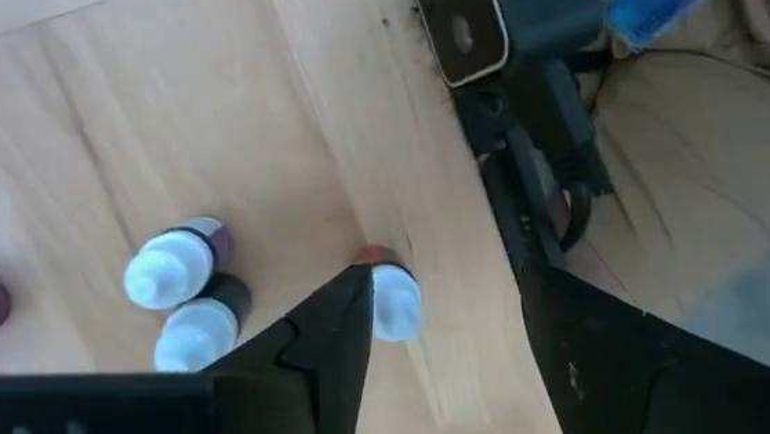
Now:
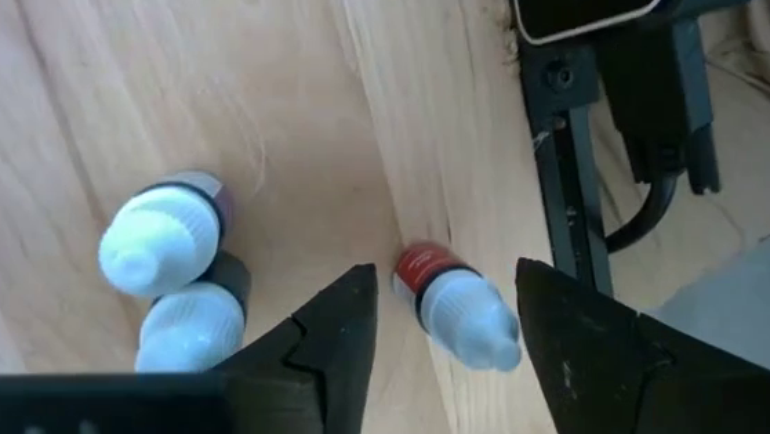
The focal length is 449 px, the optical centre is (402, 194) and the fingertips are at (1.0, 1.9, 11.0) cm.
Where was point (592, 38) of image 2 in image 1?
[489, 79]
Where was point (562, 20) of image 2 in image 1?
[462, 68]
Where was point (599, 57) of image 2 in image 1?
[505, 91]
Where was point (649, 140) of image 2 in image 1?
[555, 155]
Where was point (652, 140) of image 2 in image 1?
[556, 155]
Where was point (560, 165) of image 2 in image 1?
[506, 178]
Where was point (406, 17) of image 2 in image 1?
[352, 77]
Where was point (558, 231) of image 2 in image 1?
[511, 236]
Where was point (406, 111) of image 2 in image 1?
[361, 148]
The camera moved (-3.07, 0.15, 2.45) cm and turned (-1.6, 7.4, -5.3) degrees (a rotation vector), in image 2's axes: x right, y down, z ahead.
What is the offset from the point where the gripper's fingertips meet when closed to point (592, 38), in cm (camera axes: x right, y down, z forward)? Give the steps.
Same point in image 1: (489, 79)
Lens distortion: small
With the camera's turn undone = (489, 79) rotated by (1.6, -7.4, 5.3) degrees = (441, 74)
Shift in x = 441 − 592 = -151 px
Pixels from centre = 441 − 402 = 39 px
Depth = (focal length × move right − pixels from centre × move ahead) ÷ shift = (449 × (-3.07) − 39 × 2.45) ÷ (-151) = (-1378.43 − 95.55) ÷ (-151) = -1473.98 ÷ (-151) = 9.8 cm
Right of the camera = (x − centre x) × depth ÷ focal length = (592 − 402) × 9.8 ÷ 449 = 4.1 cm
Down from the camera = (y − centre y) × depth ÷ focal length = (38 − 194) × 9.8 ÷ 449 = -3.4 cm
Offset = (right, down, depth) − fingertips = (4.1, -3.4, 9.8) − (1.0, 1.9, 11.0) = (3.1, -5.3, -1.2) cm
Between the fingers? no
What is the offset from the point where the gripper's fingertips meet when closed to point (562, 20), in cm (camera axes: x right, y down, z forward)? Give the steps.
Same point in image 1: (462, 68)
Lens distortion: small
With the camera's turn undone = (462, 68) rotated by (1.6, -7.4, 5.3) degrees = (416, 59)
Shift in x = 416 − 562 = -146 px
Pixels from centre = 416 − 402 = 14 px
Depth = (focal length × move right − pixels from centre × move ahead) ÷ shift = (449 × (-3.07) − 14 × 2.45) ÷ (-146) = (-1378.43 − 34.3) ÷ (-146) = -1412.73 ÷ (-146) = 9.7 cm
Right of the camera = (x − centre x) × depth ÷ focal length = (562 − 402) × 9.7 ÷ 449 = 3.5 cm
Down from the camera = (y − centre y) × depth ÷ focal length = (20 − 194) × 9.7 ÷ 449 = -3.8 cm
Offset = (right, down, depth) − fingertips = (3.5, -3.8, 9.7) − (1.0, 1.9, 11.0) = (2.5, -5.7, -1.3) cm
Between the fingers? no
